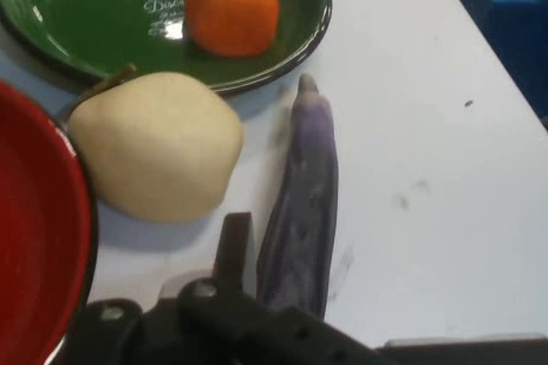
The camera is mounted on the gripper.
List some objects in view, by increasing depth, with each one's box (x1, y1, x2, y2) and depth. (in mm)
- purple eggplant: [256, 74, 338, 318]; 344 mm
- beige round vegetable: [68, 73, 243, 222]; 345 mm

